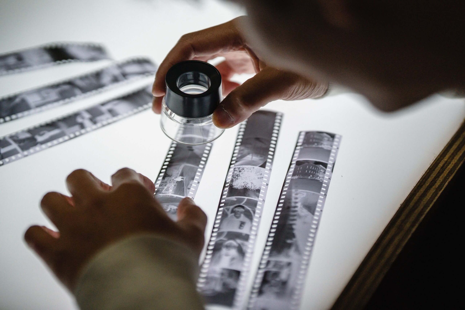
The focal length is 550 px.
> What is the distance between pixel [411, 50] and the film negative strip at pixel [181, 174], measured point to point?
A: 42 cm
B: 12 cm
C: 22 cm
D: 77 cm
C
> How far is it from pixel [77, 19] over to pixel [394, 84]?
A: 243 cm
B: 71 cm
C: 132 cm
D: 39 cm
D
> What's the camera depth reading for the film negative strip at pixel [181, 174]?
A: 24 cm
B: 49 cm
B
